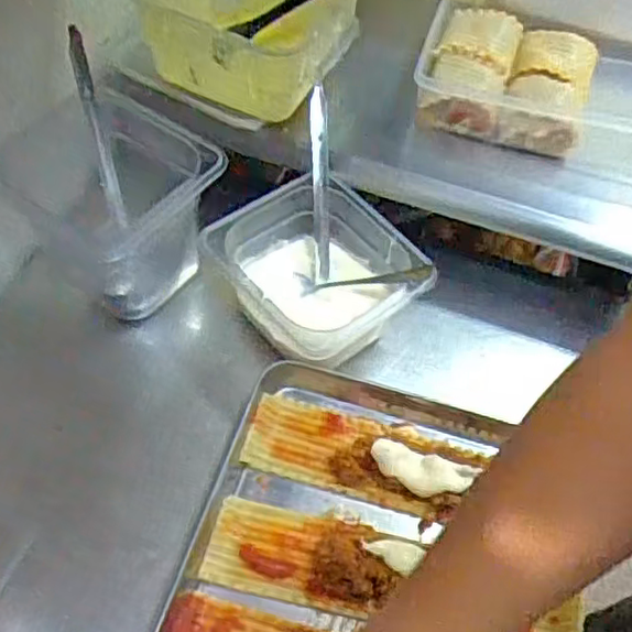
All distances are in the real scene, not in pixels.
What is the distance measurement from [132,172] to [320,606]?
42.9cm

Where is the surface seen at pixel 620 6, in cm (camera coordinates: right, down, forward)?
(34.6, -35.1, 82.4)

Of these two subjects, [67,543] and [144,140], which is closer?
[67,543]

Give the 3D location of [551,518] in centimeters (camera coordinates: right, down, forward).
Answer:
(12.4, 10.7, 37.2)

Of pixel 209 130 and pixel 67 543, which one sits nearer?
pixel 67 543

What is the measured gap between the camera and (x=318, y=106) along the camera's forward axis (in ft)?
2.314

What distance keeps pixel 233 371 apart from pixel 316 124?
252mm

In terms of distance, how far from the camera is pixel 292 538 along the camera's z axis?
592 mm

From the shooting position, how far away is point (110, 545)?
57.9 cm

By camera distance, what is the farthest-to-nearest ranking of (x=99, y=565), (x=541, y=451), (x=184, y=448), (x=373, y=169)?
(x=373, y=169) → (x=184, y=448) → (x=99, y=565) → (x=541, y=451)

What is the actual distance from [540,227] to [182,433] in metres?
0.391

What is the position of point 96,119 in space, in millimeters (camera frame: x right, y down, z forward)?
(-204, -182, 690)

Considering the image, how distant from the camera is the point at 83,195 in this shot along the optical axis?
747mm

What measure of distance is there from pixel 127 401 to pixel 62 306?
10.8 centimetres

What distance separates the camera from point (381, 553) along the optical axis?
57.0 centimetres

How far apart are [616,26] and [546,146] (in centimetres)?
21.2

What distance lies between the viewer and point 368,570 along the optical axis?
56.0 cm

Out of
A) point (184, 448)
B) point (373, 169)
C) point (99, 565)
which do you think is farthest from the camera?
point (373, 169)

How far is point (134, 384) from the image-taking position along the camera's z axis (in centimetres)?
67.3

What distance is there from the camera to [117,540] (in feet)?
1.910

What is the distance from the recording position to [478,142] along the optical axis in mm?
725

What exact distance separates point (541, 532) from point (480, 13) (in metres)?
0.601
